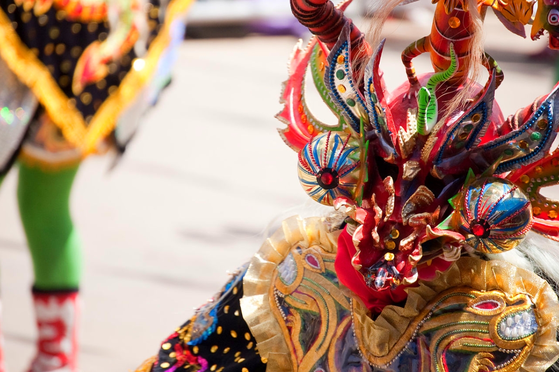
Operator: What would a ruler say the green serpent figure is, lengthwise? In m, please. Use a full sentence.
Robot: Measured along its longest side, the green serpent figure is about 0.14 m.
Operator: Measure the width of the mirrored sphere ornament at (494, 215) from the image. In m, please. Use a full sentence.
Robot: A gripper closing on the mirrored sphere ornament at (494, 215) needs an opening of about 0.11 m.
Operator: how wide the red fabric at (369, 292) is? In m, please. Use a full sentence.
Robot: Measured across, the red fabric at (369, 292) comes to 0.18 m.
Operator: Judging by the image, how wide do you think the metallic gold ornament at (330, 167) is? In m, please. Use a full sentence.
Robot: For the metallic gold ornament at (330, 167), the width is 0.11 m.
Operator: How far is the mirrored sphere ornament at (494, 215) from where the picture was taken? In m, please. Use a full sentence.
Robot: The mirrored sphere ornament at (494, 215) sits 1.58 m from the camera.
